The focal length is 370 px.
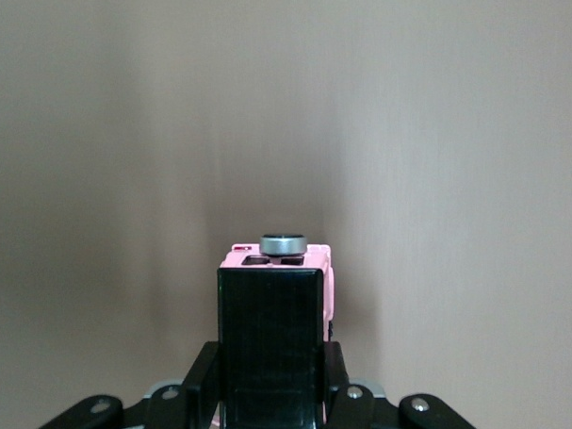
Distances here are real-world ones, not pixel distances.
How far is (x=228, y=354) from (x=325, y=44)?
14.9 cm

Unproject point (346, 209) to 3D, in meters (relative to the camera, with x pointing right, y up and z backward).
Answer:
(0.030, 0.002, -0.181)

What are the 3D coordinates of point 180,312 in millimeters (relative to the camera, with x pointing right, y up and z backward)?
(-55, -52, -191)

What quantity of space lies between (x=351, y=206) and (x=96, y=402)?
0.130 metres

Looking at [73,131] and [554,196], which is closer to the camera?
[554,196]

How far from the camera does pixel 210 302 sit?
18.9 cm

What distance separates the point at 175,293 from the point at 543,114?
0.202 metres

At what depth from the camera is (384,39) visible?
0.178m

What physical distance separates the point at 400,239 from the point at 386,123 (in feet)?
0.187

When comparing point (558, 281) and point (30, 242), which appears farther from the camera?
point (30, 242)

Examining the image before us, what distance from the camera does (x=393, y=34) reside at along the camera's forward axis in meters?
0.178

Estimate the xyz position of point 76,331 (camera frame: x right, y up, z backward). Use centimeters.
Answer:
(-11.3, -6.3, -19.8)

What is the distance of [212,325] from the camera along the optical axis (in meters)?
0.190

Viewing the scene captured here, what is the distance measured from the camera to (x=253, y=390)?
0.420 feet

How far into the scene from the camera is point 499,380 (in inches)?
6.89

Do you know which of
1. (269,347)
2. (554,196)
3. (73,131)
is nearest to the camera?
(269,347)

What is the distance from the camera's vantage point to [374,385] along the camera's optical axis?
135 mm

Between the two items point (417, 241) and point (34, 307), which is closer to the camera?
point (417, 241)

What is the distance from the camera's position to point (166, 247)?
0.628 feet

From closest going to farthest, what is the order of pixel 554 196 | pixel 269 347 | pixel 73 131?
pixel 269 347, pixel 554 196, pixel 73 131

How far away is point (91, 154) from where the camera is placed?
0.638ft

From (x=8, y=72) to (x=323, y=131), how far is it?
0.171 metres

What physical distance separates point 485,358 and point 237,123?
17.0cm
